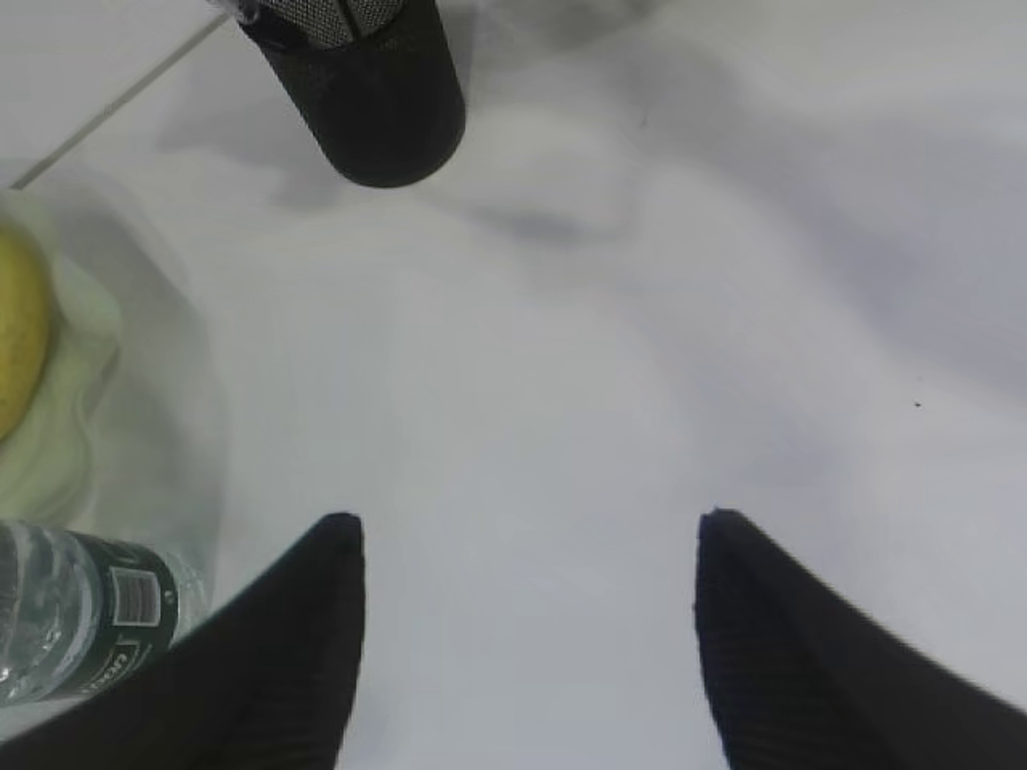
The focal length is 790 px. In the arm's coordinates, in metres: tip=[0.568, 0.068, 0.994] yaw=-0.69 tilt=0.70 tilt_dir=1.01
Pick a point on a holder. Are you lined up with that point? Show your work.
Holder: pixel (377, 81)
Spot straight below the gripper: (577, 603)
Error right in the picture ≈ -0.078 m
Error up in the picture ≈ 0.207 m
Picture right, in the arm's axes = (cos(yaw), sin(yaw)) = (cos(-0.69), sin(-0.69)) = (0.771, -0.637)
Picture up, in the arm's axes = (-sin(yaw), cos(yaw)) = (0.637, 0.771)
Move = error right × picture right + error up × picture up = -0.078 × (0.771, -0.637) + 0.207 × (0.637, 0.771) = (0.072, 0.209) m
New position = tip + move = (0.568, 0.068) + (0.072, 0.209) = (0.640, 0.277) m
Length of the move = √(0.072² + 0.209²) = 0.221 m
Lined up (within 0.02 m)? 0.221 ≥ 0.02, so no
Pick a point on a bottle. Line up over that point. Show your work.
Bottle: pixel (71, 618)
Spot straight below the gripper: (577, 603)
Error right in the picture ≈ -0.162 m
Error up in the picture ≈ -0.008 m
Picture right, in the arm's axes = (cos(yaw), sin(yaw)) = (cos(-0.69), sin(-0.69)) = (0.771, -0.637)
Picture up, in the arm's axes = (-sin(yaw), cos(yaw)) = (0.637, 0.771)
Move = error right × picture right + error up × picture up = -0.162 × (0.771, -0.637) + (-0.008) × (0.637, 0.771) = (-0.130, 0.097) m
New position = tip + move = (0.568, 0.068) + (-0.130, 0.097) = (0.438, 0.165) m
Length of the move = √((-0.130)² + 0.097²) = 0.162 m
Lined up to begin with (within 0.02 m)? 0.162 ≥ 0.02, so no
